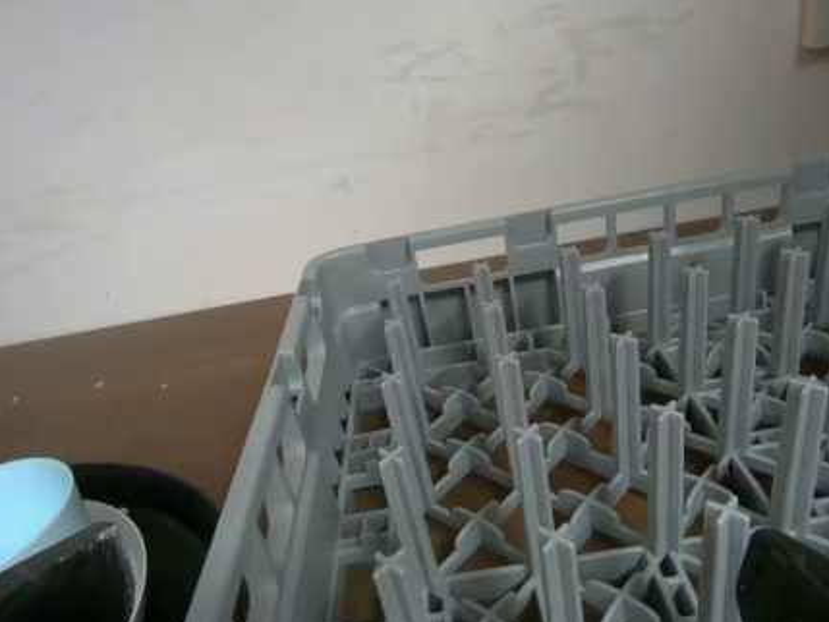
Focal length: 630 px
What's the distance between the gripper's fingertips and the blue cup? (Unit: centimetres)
~27.5 centimeters.
